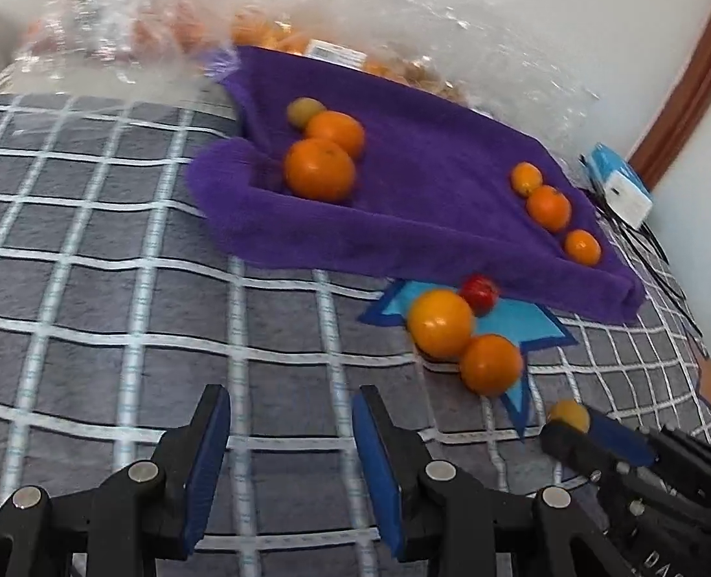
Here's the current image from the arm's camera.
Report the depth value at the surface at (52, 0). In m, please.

About 0.195 metres from the camera.

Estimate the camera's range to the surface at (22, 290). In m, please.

I'd say 0.129 metres.

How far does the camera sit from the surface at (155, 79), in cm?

Roughly 23.5 centimetres from the viewpoint.

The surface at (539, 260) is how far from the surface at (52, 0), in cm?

43.2 centimetres or so.

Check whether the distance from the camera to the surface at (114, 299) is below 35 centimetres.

yes

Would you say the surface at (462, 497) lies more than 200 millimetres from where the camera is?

no

